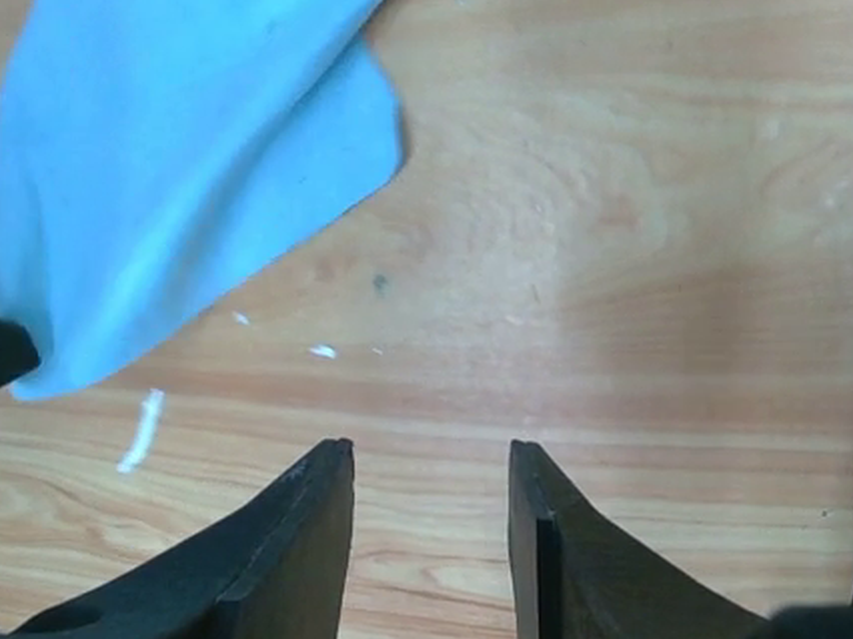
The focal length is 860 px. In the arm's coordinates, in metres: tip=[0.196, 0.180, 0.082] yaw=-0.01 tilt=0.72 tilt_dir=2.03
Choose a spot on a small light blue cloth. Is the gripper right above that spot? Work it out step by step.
Small light blue cloth: pixel (197, 117)
Spot straight below the gripper: (540, 374)
Gap right in the image ≈ -0.080 m
Gap up in the image ≈ 0.060 m
Image right, in the arm's axes = (cos(yaw), sin(yaw)) = (cos(-0.01), sin(-0.01)) = (1.000, -0.010)
Image up, in the arm's axes = (-sin(yaw), cos(yaw)) = (0.010, 1.000)
Move = gap right · image right + gap up · image up = -0.080 · (1.000, -0.010) + 0.060 · (0.010, 1.000) = (-0.079, 0.061) m
Goal = tip + move = (0.196, 0.180) + (-0.079, 0.061) = (0.117, 0.241) m
Length of the move = √((-0.079)² + 0.061²) = 0.100 m
Lined up (within 0.02 m)? 0.100 ≥ 0.02, so no
